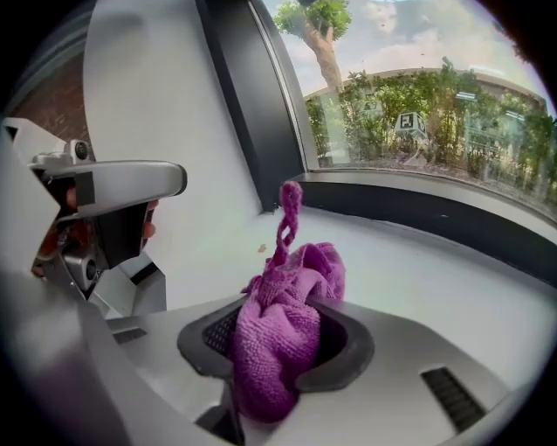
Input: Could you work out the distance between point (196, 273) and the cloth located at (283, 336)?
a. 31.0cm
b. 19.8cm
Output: b
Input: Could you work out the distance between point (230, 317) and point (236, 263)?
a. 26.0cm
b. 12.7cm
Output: b
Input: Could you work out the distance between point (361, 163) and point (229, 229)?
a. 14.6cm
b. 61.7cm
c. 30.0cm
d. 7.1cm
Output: c
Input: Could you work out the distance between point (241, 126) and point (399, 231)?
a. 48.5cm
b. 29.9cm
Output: b
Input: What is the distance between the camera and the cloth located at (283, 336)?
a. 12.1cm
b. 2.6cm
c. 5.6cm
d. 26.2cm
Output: c
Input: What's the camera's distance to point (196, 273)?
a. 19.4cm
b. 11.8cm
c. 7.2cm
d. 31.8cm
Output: a
